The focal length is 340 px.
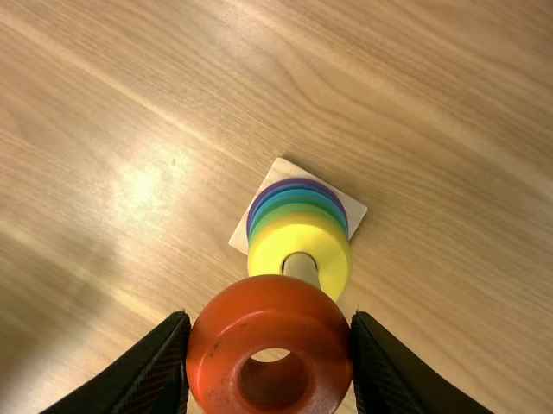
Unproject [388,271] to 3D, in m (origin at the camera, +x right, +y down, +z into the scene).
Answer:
(0.102, 0.055, 0.292)

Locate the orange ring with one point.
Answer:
[217,346]

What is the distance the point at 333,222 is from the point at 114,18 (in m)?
0.257

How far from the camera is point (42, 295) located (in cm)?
31.1

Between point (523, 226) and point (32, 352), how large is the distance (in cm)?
46.1

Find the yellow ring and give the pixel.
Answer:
(332,250)

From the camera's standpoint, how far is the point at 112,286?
30.7 centimetres

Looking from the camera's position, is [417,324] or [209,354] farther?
[417,324]

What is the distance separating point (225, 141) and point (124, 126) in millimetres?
88

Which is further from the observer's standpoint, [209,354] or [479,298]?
[479,298]

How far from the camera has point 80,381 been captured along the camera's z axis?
12.60 inches

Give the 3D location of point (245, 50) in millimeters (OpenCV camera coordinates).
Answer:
(-21, -131, 275)

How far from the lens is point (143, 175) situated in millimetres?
293

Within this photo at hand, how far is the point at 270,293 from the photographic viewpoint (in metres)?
0.086

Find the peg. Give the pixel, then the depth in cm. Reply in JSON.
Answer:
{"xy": [300, 267], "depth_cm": 14.6}

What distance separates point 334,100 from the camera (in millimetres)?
276

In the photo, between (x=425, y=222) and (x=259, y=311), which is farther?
(x=425, y=222)

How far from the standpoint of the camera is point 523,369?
0.974 ft

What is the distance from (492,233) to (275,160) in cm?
19.5

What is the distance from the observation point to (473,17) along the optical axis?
262 mm
